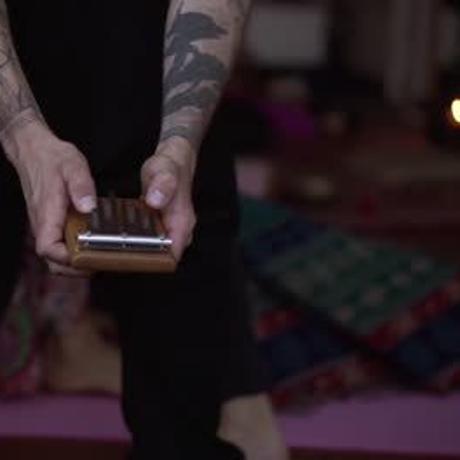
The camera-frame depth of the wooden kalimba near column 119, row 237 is 187.2cm.
